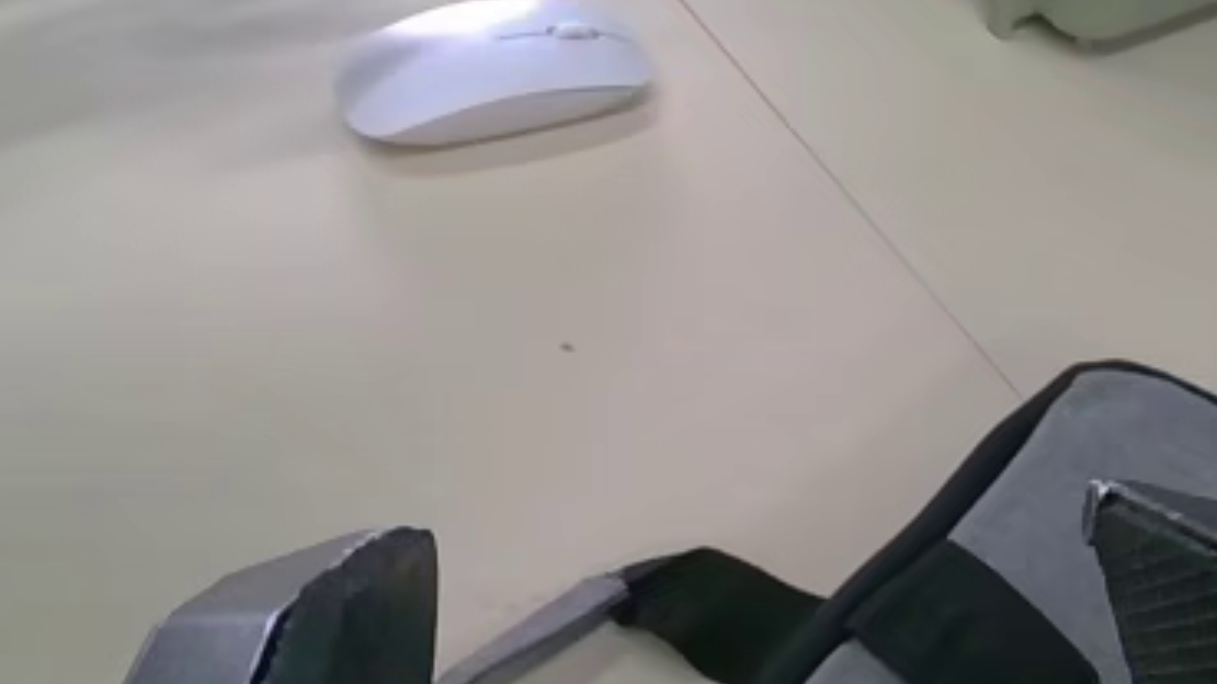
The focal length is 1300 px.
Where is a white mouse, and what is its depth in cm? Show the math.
Position in the image: (481, 67)
Endpoints: (338, 93), (637, 43)
Apparent span = √((637 - 338)² + (93 - 43)²) = 303 px
Physical span ≈ 10.7 cm
Depth = focal length · physical span / apparent span = 1300 · 10.7 / 303 = 45.9 cm
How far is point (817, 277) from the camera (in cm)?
42.0
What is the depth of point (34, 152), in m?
0.426
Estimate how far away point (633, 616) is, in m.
0.327
